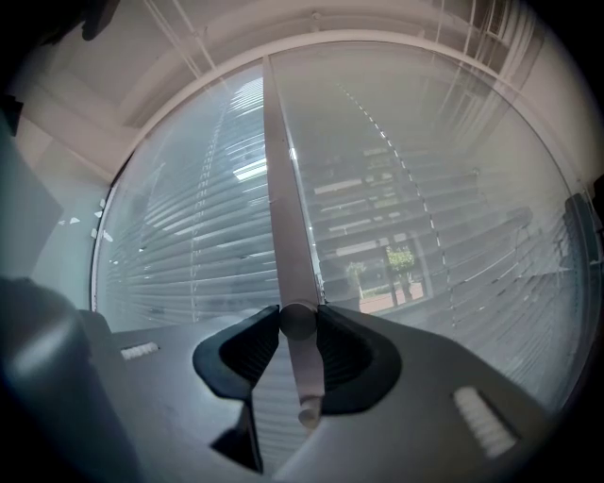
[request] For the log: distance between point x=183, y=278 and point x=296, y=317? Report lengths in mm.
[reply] 201 mm.
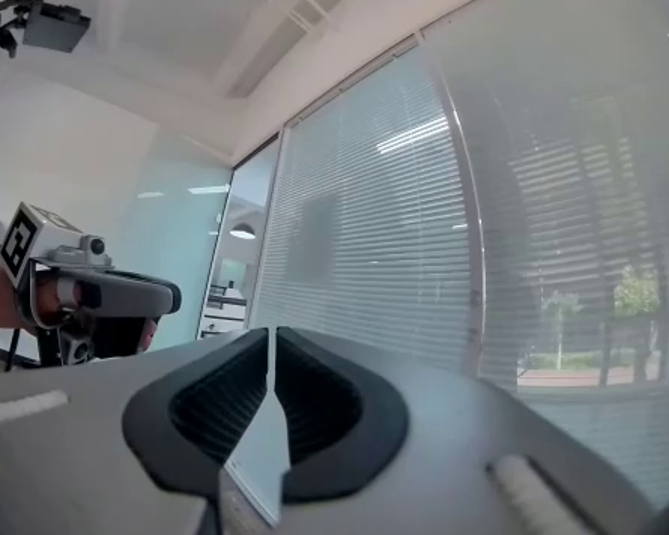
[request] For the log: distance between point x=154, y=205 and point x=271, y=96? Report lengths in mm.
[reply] 1422 mm.
